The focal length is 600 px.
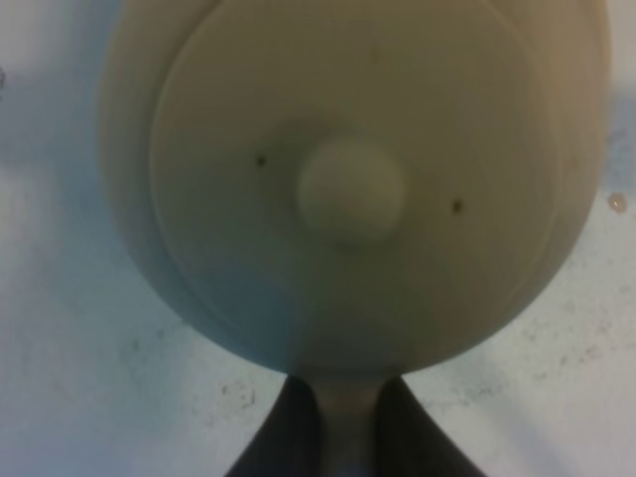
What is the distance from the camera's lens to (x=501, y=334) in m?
0.192

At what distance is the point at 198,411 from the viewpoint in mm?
208

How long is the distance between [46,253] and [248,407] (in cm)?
8.4

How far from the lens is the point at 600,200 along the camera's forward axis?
177 mm

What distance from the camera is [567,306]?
0.613ft

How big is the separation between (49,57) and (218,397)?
119mm

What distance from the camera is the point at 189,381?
0.205 meters

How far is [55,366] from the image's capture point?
0.207 meters

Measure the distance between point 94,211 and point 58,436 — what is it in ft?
0.281

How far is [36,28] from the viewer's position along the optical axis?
6.92 inches

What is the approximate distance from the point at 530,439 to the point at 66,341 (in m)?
0.157

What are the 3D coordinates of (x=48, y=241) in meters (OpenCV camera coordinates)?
(-0.086, 0.002, 0.195)

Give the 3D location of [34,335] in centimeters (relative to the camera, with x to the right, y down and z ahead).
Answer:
(-9.5, 3.3, 20.5)

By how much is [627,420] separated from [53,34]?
212 mm

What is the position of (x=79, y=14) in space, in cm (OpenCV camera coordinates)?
(-6.8, -6.3, 17.4)

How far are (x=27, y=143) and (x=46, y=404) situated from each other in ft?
0.299

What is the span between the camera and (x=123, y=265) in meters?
0.194

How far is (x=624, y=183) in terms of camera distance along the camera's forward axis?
17.4 cm
